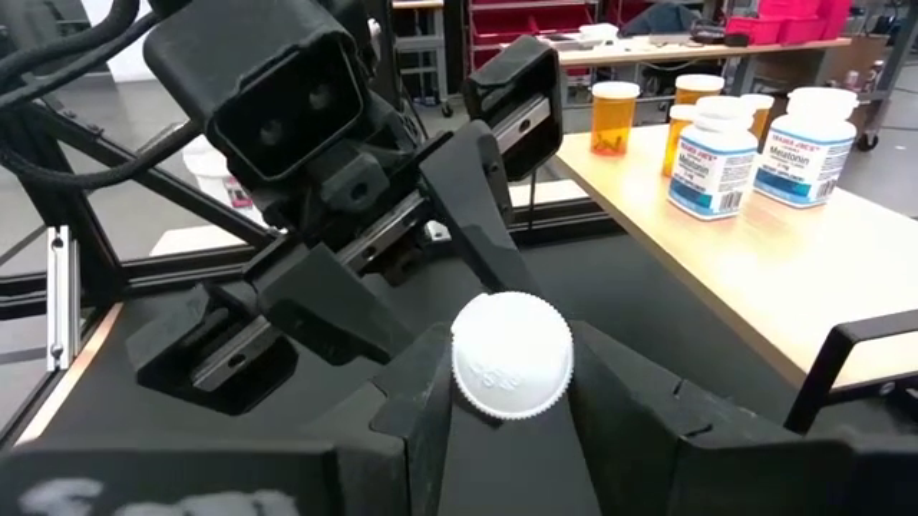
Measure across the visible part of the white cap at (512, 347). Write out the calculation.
Physical size: about 2.7 cm
Endpoints: (512, 291), (512, 420)
Size in pixels = 420 - 291 = 129 px
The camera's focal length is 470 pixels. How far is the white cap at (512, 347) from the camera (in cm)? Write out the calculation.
Depth = focal length * physical size / size in pixels = 470 * 2.7 / 129 = 9.8 cm
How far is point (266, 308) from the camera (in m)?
0.14
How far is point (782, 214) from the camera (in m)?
0.36
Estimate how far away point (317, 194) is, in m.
0.16
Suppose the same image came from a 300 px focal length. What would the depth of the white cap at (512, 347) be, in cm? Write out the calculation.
Depth = focal length * physical size / size in pixels = 300 * 2.7 / 129 = 6.3 cm
